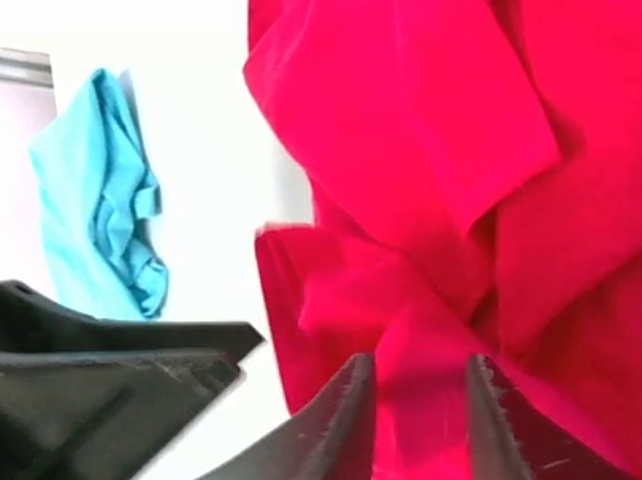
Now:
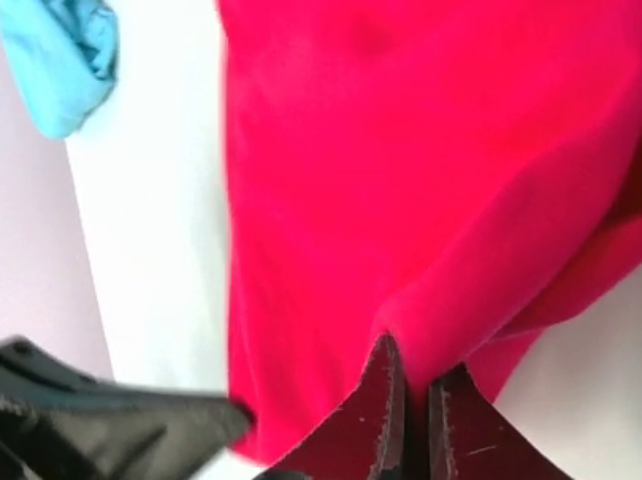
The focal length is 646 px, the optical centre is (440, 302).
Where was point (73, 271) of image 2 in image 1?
hidden
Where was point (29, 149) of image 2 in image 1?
hidden
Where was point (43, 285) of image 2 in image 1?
hidden
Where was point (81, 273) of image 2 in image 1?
hidden
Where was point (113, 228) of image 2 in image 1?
hidden
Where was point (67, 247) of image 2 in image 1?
hidden
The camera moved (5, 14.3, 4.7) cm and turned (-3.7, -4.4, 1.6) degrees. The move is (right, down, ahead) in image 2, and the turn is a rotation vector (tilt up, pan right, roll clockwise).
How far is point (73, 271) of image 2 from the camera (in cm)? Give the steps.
Same point in image 1: hidden, so can't triangulate
Depth ≈ 71.8 cm
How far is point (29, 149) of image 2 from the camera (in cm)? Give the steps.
Same point in image 1: hidden, so can't triangulate
Depth ≈ 70.0 cm
